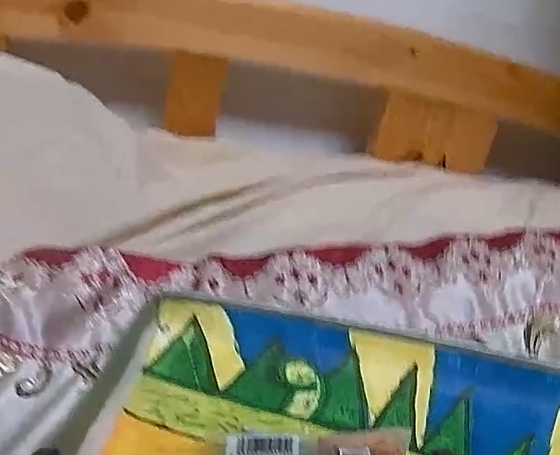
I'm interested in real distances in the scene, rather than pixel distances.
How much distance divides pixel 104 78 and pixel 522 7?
41.8 cm

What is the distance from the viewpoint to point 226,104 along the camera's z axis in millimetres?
504

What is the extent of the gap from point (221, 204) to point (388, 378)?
169 mm

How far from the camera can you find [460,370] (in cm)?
33.9

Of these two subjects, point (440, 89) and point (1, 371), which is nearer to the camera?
point (1, 371)

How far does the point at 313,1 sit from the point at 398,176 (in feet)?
0.616

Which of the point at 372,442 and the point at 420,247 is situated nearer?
the point at 372,442

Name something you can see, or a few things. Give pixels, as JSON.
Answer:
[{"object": "clear snack packet", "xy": [262, 446]}]

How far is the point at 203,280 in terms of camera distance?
38.0 cm

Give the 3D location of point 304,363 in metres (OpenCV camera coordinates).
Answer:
(0.015, 0.079, 0.341)

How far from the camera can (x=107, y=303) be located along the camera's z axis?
345 mm

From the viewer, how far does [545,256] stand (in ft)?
1.444

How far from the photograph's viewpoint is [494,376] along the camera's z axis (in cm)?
33.8

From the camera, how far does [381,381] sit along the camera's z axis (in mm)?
336

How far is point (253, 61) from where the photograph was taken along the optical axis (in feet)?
1.582

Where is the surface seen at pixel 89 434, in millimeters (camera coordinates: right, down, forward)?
(-92, 99, 263)

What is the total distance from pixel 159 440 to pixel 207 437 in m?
0.026

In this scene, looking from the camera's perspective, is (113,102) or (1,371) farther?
(113,102)
